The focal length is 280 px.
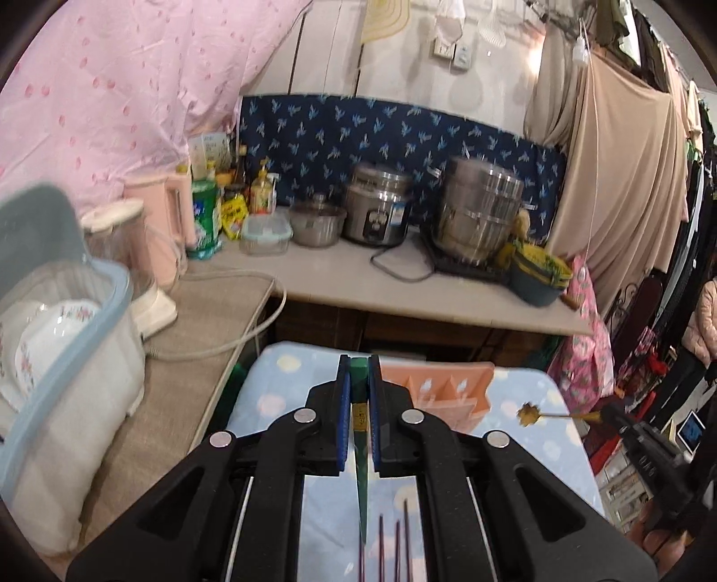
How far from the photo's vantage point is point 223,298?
52.7 centimetres

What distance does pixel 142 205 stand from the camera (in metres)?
0.354

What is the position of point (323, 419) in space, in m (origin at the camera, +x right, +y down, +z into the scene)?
(-0.011, 0.039, 0.077)

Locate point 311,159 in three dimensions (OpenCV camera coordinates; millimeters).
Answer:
(-200, -541, 1037)

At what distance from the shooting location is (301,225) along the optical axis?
816mm

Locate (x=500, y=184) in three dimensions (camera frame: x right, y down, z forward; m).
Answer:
(0.411, -0.308, 0.685)

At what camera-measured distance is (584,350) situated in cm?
78.8

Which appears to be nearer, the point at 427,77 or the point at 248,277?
the point at 248,277

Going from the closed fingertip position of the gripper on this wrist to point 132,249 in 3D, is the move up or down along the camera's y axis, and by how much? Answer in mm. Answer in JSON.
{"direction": "up", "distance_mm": 117}

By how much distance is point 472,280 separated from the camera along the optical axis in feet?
2.802

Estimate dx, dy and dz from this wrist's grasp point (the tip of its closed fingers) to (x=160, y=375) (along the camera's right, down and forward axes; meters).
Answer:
(-0.311, 0.099, 0.202)

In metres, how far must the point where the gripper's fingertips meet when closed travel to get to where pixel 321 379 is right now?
0.381

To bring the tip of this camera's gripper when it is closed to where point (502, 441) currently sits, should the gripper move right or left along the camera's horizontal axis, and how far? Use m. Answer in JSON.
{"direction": "right", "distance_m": 0.038}

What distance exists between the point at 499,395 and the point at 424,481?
549 mm

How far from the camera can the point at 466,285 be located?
820 mm

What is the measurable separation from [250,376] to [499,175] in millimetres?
807

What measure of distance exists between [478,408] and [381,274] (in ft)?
1.628

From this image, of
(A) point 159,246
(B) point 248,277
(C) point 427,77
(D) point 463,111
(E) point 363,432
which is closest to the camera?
(E) point 363,432

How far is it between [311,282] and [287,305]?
14.9cm

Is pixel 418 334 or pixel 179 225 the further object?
pixel 418 334

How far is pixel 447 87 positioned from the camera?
3.005 feet

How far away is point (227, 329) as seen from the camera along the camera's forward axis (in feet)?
1.491

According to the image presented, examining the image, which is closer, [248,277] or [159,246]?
[159,246]

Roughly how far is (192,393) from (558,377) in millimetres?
1182

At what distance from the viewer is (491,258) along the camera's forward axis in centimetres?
83.8

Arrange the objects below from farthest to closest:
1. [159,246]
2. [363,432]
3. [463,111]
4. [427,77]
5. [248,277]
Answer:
[463,111] > [427,77] > [248,277] > [159,246] > [363,432]

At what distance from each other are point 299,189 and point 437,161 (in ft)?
1.954
